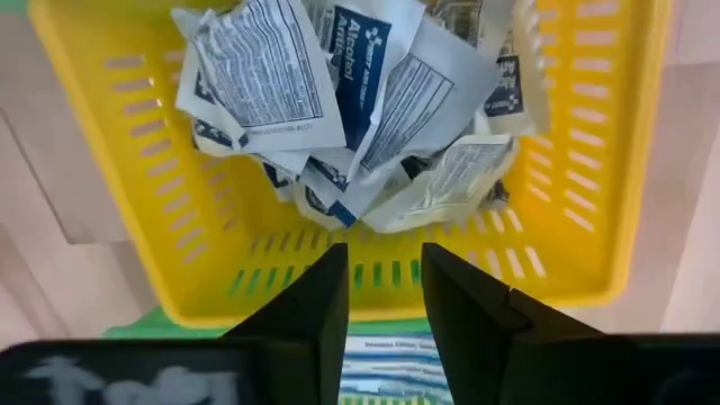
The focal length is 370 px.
From the hand's current position, the yellow bin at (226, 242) is to the left.
The hand-frame displacement from the fingertips to the white packet at (441, 198) is 1.9 centimetres to the right, 1.0 centimetres up and 2.9 centimetres forward.
The distance between the camera and the yellow bin comes out to 15.7 centimetres.
